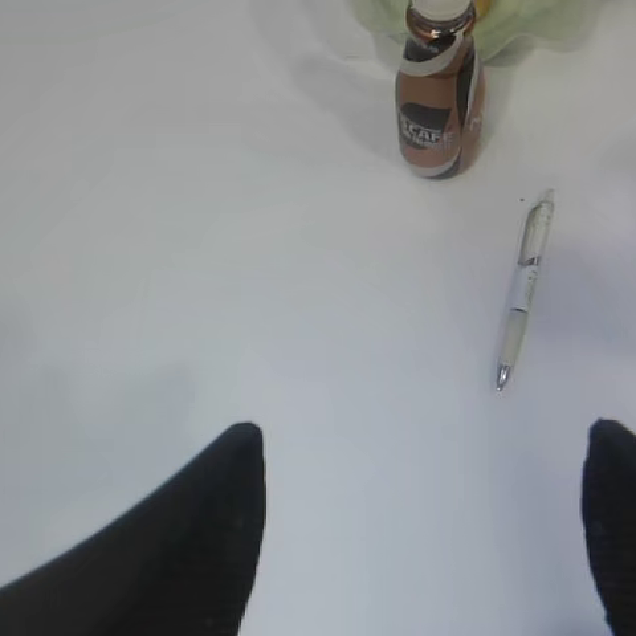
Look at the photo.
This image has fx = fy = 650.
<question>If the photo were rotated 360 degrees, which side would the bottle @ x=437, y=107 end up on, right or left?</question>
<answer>right</answer>
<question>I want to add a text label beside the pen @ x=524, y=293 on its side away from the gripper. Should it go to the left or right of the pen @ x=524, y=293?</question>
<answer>right</answer>
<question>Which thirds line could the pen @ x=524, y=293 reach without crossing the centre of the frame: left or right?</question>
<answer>right</answer>
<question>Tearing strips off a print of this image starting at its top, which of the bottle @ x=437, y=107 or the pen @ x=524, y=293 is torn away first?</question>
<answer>the bottle</answer>
